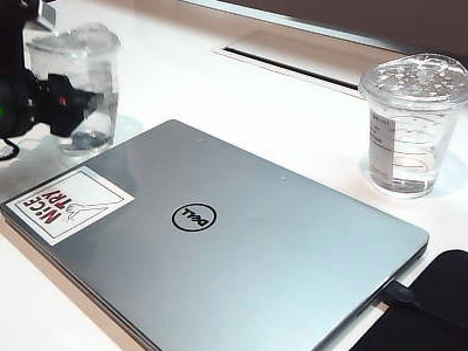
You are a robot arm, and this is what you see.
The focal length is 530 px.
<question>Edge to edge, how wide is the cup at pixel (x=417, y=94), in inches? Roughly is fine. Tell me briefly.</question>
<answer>The cup at pixel (x=417, y=94) is roughly 3 inches across.</answer>
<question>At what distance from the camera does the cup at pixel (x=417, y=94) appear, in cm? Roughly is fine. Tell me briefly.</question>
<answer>The depth of the cup at pixel (x=417, y=94) is 45 centimeters.</answer>
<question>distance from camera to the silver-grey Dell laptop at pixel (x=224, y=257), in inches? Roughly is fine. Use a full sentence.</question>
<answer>From where the picture was taken, the silver-grey Dell laptop at pixel (x=224, y=257) is about 17 inches away.</answer>
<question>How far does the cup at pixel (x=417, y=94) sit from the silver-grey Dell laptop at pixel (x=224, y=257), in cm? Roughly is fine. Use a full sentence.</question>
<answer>Measured in 3D, the distance from the silver-grey Dell laptop at pixel (x=224, y=257) to the cup at pixel (x=417, y=94) is 21 centimeters.</answer>
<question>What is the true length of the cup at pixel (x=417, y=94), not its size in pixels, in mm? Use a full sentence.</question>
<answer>The longest measurement of the cup at pixel (x=417, y=94) is around 126 millimeters.</answer>
